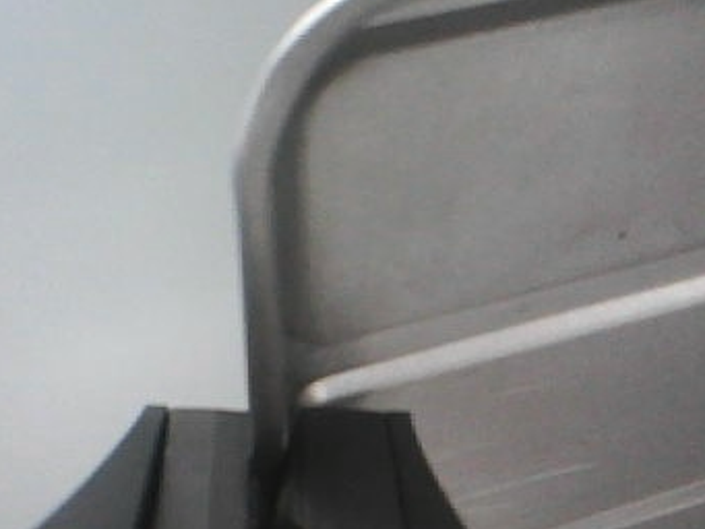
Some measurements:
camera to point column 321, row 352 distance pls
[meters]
0.13
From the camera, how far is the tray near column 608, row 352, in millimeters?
155
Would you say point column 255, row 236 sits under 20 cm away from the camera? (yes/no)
Yes
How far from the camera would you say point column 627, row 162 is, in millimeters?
138
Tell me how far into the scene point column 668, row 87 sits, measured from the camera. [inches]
5
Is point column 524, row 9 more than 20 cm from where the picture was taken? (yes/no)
No
